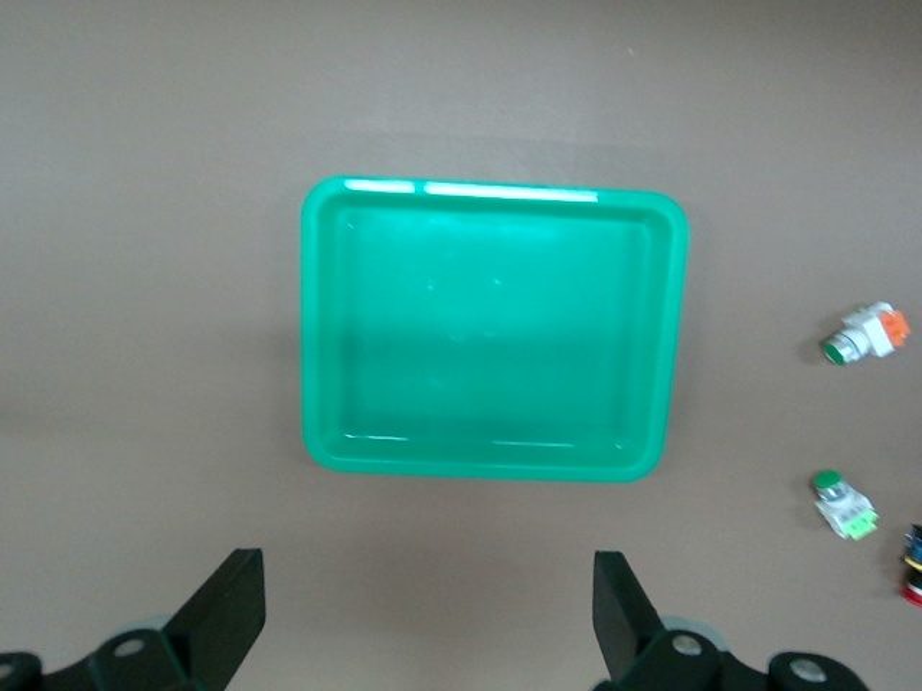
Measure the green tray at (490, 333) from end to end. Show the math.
True span ≈ 33.3 cm
Edge pixels: (300, 322), (677, 338)
Span in the image = sqrt((677 - 300)^2 + (338 - 322)^2) = 377 px
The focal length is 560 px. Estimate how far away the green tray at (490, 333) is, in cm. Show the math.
Distance from the camera = focal length * true span / span in the image = 560 * 33.3 / 377 = 49.5 cm
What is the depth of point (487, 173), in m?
0.496
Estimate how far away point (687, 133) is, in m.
0.492
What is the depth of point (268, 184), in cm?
49.5
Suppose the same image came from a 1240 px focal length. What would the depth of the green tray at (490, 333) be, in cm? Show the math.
Distance from the camera = focal length * true span / span in the image = 1240 * 33.3 / 377 = 109.5 cm
